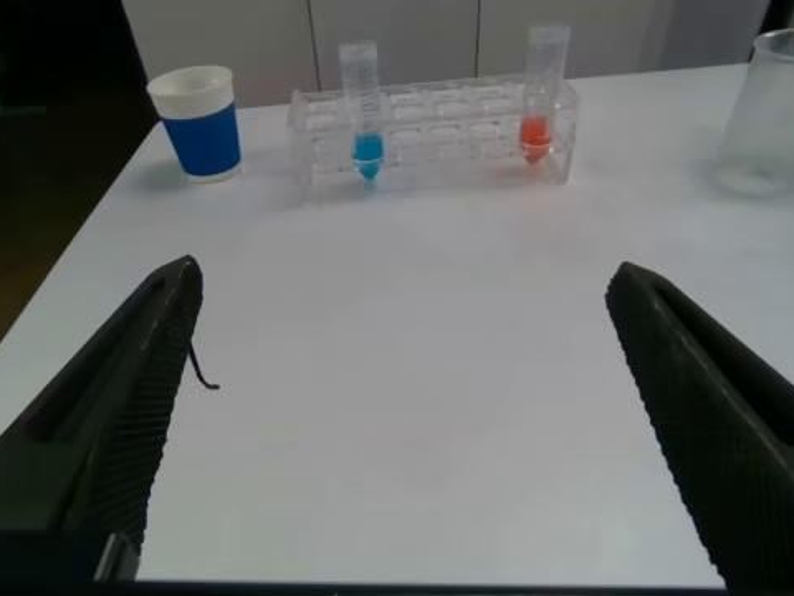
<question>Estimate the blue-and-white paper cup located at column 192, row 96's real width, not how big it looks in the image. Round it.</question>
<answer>My estimate is 6 centimetres.</answer>
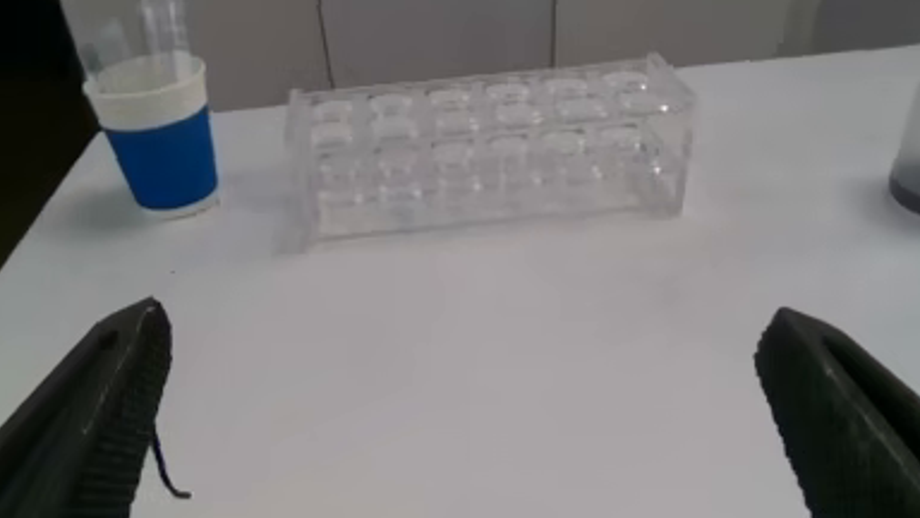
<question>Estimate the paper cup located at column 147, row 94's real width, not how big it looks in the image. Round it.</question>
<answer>My estimate is 6 centimetres.</answer>
